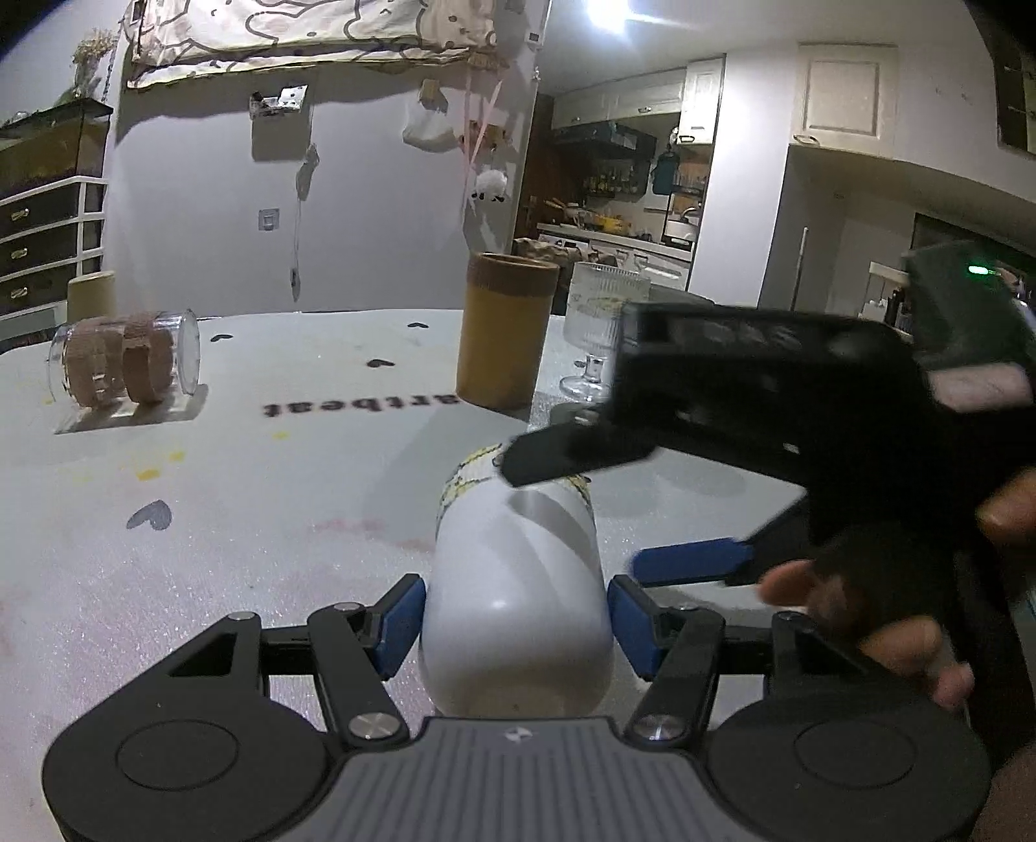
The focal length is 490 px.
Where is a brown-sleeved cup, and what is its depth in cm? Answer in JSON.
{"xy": [509, 296], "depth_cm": 34.4}
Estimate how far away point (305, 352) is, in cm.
46.0
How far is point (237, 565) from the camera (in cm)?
19.1
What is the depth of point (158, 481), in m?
0.231
